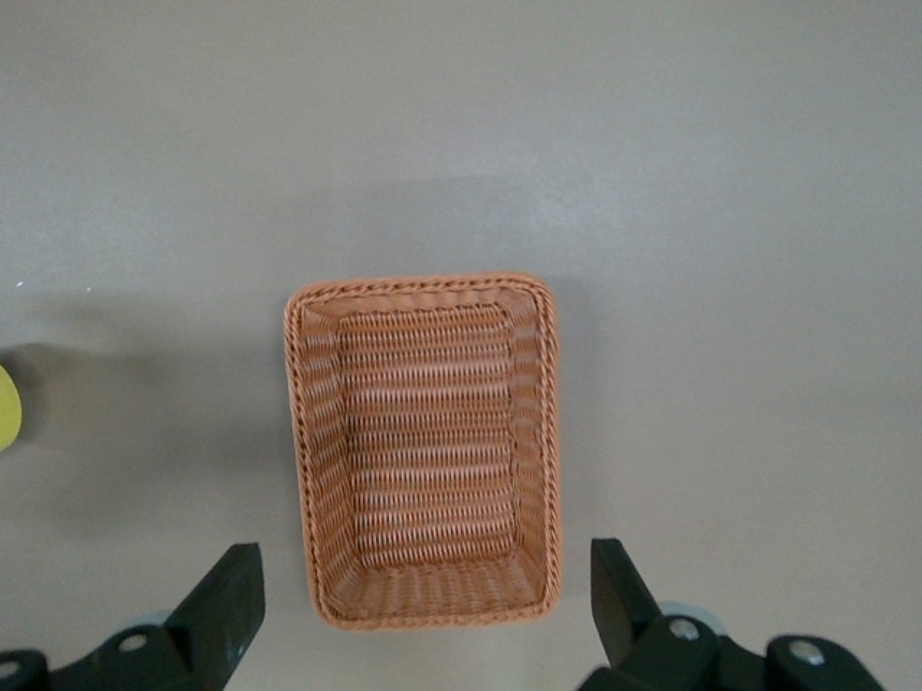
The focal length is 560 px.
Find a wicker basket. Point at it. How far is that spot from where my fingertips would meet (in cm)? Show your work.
Where the fingertips would meet: pixel (427, 550), depth ≈ 16.4 cm
Wicker basket: pixel (424, 377), depth ≈ 55.9 cm
Forward = object depth − fingertip depth = 55.9 − 16.4 = 39.5 cm
Right of the fingertips ≈ -3.0 cm
Down from the fingertips ≈ -3.0 cm
Total distance = √(forward² + right² + down²) = √(39.5² + (-3.0)² + (-3.0)²) = 39.7 cm
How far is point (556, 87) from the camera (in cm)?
52.0
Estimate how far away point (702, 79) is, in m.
0.518
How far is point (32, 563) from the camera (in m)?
0.589
